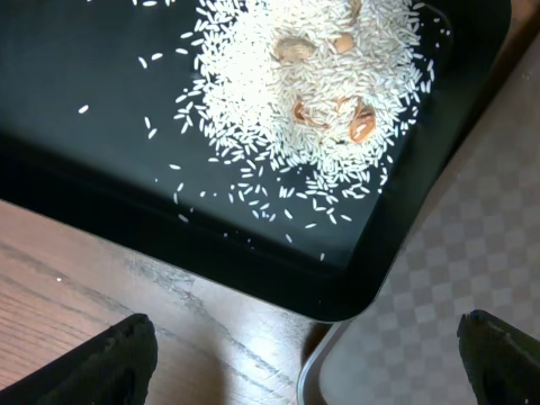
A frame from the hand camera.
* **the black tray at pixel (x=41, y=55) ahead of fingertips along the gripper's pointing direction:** 14.0 centimetres
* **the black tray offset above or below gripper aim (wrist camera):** up 5.8 centimetres
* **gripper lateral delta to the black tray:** left 14.3 centimetres
